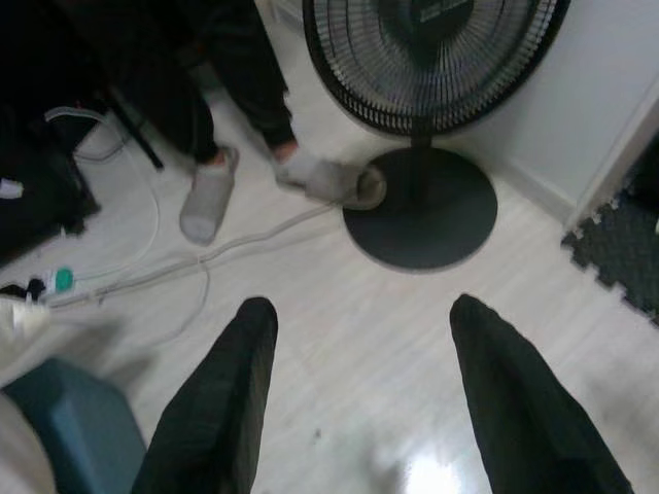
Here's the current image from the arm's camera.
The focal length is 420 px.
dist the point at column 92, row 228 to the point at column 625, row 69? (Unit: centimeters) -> Somewhere around 112.2 centimeters.
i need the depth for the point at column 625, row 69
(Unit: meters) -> Roughly 0.606 meters.
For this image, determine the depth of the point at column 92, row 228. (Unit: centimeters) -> Around 103.8 centimeters.
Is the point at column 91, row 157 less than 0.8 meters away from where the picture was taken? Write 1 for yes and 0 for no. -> 0
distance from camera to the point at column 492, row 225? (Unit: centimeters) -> I'd estimate 90.9 centimeters.
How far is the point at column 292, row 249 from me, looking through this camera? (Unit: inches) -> The point at column 292, row 249 sits about 37.3 inches away.
